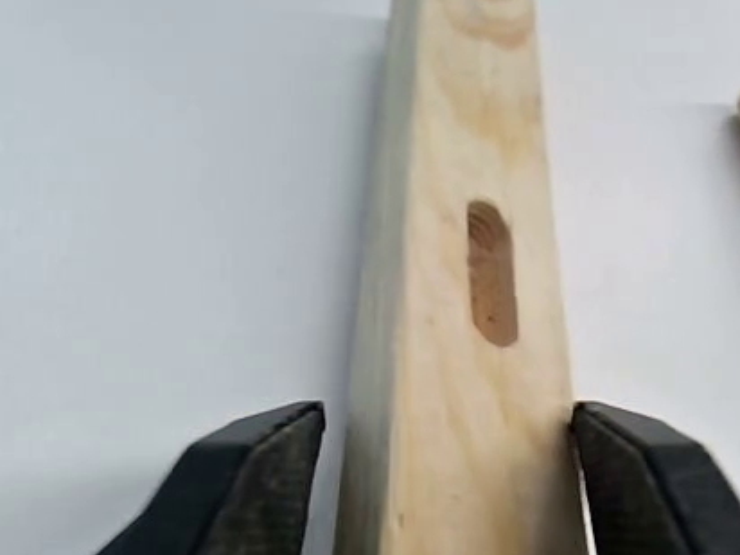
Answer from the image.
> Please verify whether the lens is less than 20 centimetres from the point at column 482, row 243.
Yes
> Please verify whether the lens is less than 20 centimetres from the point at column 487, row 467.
Yes
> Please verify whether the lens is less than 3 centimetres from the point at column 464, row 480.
No
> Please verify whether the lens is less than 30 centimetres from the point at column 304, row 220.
Yes
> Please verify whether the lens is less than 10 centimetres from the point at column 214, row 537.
Yes
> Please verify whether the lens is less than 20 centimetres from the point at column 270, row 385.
Yes
